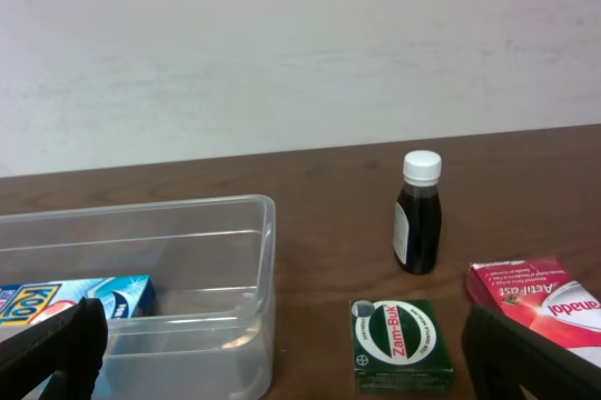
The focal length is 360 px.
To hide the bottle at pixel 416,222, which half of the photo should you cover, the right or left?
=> right
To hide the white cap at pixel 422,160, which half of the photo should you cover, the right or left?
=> right
